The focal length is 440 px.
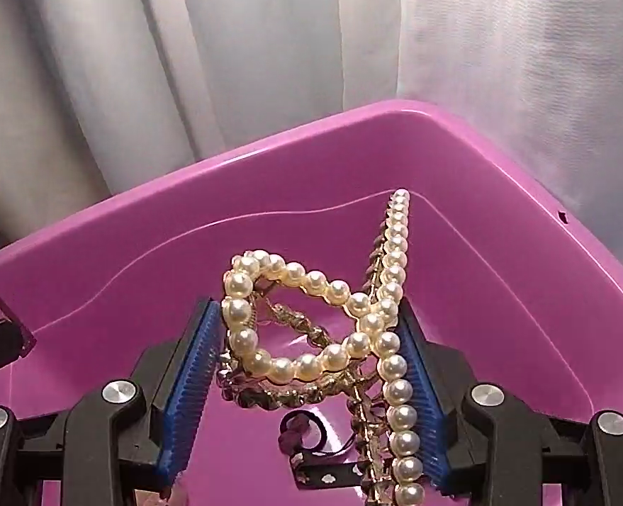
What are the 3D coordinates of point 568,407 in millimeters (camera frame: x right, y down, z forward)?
(150, 94, 212)

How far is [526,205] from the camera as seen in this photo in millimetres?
209

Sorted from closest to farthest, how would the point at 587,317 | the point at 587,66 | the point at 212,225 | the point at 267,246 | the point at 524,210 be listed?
the point at 587,66, the point at 587,317, the point at 524,210, the point at 212,225, the point at 267,246

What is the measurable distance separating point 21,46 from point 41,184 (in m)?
0.15

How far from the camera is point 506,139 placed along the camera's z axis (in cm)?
21.6

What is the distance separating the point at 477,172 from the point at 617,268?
0.10 meters

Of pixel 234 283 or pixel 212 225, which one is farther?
pixel 212 225

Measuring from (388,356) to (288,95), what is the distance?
14.49 inches

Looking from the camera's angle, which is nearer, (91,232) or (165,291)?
(91,232)

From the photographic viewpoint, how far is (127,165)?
1.269 feet

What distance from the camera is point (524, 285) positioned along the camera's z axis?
23.1 cm

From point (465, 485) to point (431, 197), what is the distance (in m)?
0.24

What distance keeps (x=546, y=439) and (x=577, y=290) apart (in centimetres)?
15.2

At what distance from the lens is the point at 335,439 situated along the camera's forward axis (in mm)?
315

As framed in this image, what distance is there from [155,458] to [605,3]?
193 mm

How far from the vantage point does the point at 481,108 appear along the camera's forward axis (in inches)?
8.68

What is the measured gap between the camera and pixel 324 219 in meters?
0.31

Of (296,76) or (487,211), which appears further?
(296,76)

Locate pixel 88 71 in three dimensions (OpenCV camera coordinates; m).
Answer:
(-0.186, -0.147, 0.306)

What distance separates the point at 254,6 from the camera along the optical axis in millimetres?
327

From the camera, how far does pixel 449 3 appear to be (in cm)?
18.9

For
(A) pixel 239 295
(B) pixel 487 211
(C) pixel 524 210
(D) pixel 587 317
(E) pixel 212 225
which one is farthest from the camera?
(E) pixel 212 225

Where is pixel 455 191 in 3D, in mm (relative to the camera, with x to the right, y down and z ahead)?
(92, -38, 265)
